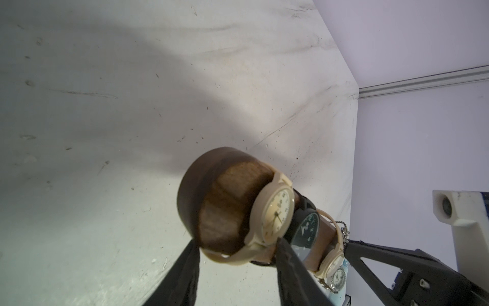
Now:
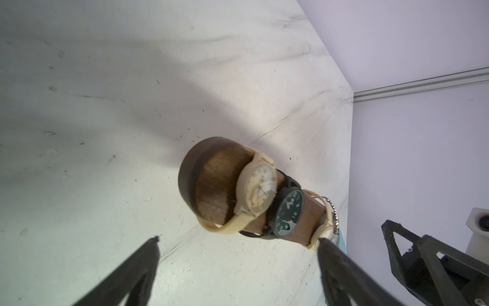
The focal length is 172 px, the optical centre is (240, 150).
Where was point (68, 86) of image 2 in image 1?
[49, 80]
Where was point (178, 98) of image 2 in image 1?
[180, 95]
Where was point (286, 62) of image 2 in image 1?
[294, 55]
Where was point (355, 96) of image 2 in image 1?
[361, 92]
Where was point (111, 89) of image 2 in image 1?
[102, 84]
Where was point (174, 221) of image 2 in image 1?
[176, 232]
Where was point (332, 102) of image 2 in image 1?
[338, 99]
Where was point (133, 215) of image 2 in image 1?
[130, 227]
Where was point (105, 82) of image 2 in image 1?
[95, 76]
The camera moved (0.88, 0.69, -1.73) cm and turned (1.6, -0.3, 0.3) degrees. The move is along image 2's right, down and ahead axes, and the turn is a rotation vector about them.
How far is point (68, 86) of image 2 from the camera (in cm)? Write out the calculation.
Same point in image 1: (49, 80)
Lens distortion: small
Without the rotation = (49, 80) rotated by (-1.6, 0.3, -0.3) degrees = (53, 87)
Parallax in x = 53 − 68 = -15 px
Pixels from centre = 53 − 240 = -187 px
Depth = (focal length × move right − pixels from centre × move ahead) / parallax = (172 × 0.88 − (-187) × (-1.73)) / (-15) = (151.36 − 323.51) / (-15) = -172.15 / (-15) = 11.5 cm
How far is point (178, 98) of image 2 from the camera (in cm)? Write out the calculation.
Same point in image 1: (180, 95)
Lens distortion: small
Without the rotation = (180, 95) rotated by (-1.6, 0.3, -0.3) degrees = (181, 101)
Parallax in x = 181 − 178 = 3 px, too small to triangulate
Depth by eye ≈ 16.7 cm
